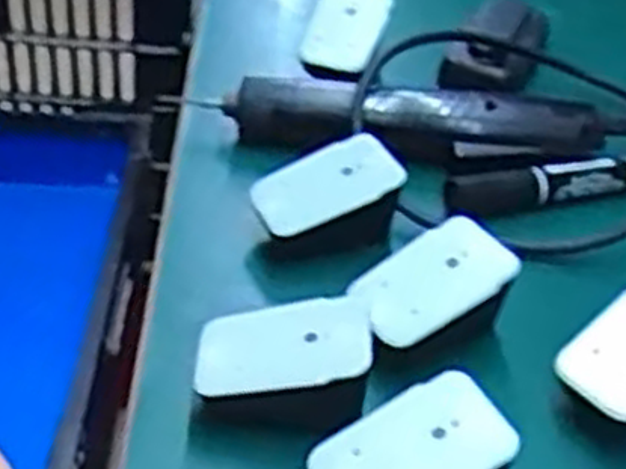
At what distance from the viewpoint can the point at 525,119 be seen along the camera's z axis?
57.2 centimetres

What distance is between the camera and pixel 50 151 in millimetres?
1006

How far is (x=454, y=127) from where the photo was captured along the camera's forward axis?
575 mm

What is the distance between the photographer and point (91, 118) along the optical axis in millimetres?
992

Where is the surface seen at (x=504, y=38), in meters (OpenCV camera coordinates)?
(0.115, -0.117, 0.647)

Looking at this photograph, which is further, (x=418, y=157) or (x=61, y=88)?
(x=61, y=88)

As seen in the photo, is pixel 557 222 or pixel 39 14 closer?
pixel 557 222

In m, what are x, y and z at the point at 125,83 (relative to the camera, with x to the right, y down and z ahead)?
(-0.167, -0.135, 0.969)

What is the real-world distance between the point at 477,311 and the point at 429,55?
0.780 ft

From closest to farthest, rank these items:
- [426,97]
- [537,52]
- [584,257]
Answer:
[584,257], [426,97], [537,52]

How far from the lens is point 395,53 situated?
623 mm

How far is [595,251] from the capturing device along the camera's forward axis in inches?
20.64

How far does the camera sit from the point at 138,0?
3.055ft

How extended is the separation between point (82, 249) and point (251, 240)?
1.756ft

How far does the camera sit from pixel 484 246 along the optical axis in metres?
0.462

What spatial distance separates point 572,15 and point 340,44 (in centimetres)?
17.5

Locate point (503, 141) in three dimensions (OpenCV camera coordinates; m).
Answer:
(0.100, -0.049, 0.568)

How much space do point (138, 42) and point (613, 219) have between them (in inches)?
21.18

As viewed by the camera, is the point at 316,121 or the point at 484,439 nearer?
the point at 484,439

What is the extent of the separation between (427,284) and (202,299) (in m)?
0.106

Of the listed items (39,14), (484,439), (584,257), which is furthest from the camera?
(39,14)

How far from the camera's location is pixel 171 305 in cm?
48.2

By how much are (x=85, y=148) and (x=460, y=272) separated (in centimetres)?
61.6
